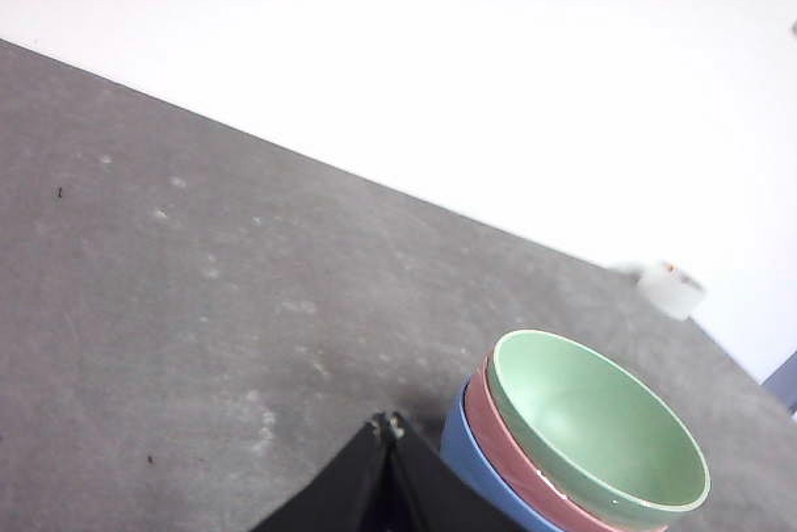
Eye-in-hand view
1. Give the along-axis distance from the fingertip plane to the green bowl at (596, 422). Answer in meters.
0.270 meters
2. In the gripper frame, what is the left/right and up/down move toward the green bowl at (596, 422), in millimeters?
Right 155 millimeters, down 159 millimeters
